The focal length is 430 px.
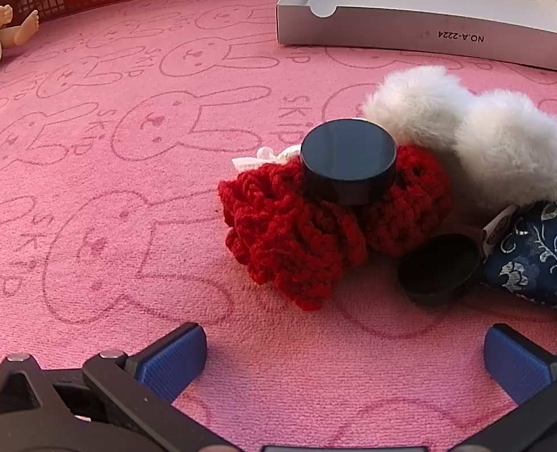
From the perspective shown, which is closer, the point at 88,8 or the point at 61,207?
the point at 61,207

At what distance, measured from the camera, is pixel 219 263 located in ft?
0.60

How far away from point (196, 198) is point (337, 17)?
0.628 feet

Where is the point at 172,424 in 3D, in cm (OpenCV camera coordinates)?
(-2.1, 3.6, 7.2)

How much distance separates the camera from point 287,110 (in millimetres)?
261

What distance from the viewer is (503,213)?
0.15m

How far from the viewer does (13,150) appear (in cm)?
28.0

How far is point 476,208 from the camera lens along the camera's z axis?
15.8 cm

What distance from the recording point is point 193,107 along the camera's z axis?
278 millimetres

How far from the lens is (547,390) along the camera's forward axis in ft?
0.23

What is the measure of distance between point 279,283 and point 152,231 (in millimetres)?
85

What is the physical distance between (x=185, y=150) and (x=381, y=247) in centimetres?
13.8

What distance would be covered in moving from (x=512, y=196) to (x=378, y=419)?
95mm

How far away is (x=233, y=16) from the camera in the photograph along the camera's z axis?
0.41m

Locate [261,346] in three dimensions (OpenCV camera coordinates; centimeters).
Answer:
(-0.7, 4.5, 15.6)

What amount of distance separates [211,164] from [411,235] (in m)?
0.12

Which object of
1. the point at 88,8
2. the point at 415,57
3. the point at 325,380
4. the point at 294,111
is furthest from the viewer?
the point at 88,8

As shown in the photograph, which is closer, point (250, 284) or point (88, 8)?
point (250, 284)

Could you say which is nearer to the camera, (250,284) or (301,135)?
(250,284)

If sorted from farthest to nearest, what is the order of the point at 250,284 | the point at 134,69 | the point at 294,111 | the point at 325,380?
the point at 134,69 → the point at 294,111 → the point at 250,284 → the point at 325,380

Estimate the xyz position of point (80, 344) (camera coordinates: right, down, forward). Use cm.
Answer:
(-8.5, 4.9, 16.3)

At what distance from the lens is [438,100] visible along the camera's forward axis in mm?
147

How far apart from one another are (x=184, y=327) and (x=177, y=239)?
0.213 ft
